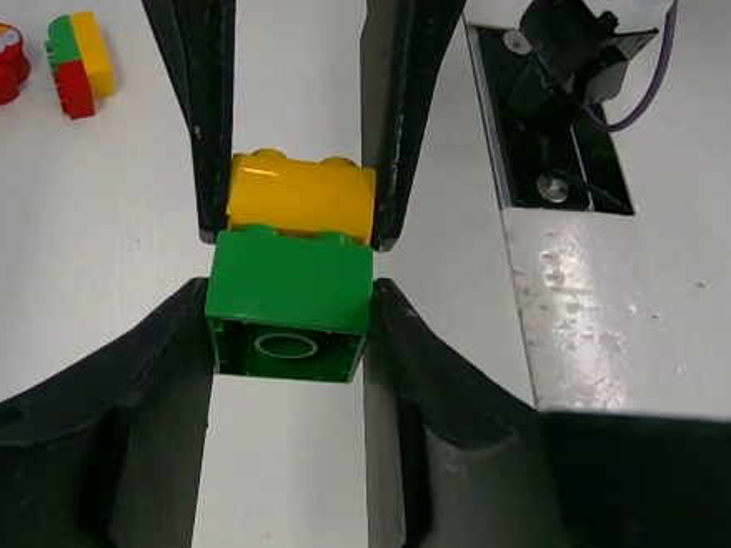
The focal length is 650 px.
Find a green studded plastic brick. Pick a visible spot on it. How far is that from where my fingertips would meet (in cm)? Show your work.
Where the fingertips would meet: pixel (282, 296), depth: about 14.9 cm
Green studded plastic brick: pixel (288, 298), depth: about 12.8 cm
Ahead = object depth - fingertip depth = 12.8 - 14.9 = -2.1 cm
Right of the fingertips: about 0.2 cm
Down from the fingertips: about -0.2 cm
Total distance = sqrt(ahead^2 + right^2 + down^2) = sqrt((-2.1)^2 + 0.2^2 + (-0.2)^2) = 2.1 cm
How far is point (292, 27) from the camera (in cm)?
59.1
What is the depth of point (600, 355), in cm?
49.3
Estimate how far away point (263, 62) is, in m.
0.565
